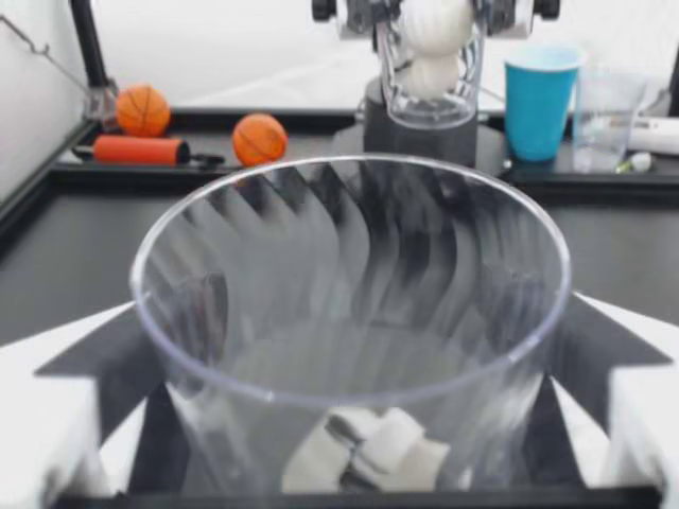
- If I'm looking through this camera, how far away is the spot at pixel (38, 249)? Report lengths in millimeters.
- The spot at pixel (38, 249) sits about 651 mm away.
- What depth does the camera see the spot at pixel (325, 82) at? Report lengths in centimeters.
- Maybe 100.9 cm.
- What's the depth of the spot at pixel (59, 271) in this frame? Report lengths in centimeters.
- Estimated at 62.0 cm.
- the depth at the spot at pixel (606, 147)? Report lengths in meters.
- It's about 0.748 m away.
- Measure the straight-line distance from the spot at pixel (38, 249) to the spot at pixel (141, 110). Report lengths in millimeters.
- approx 257 mm
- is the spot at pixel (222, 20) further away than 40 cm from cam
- yep
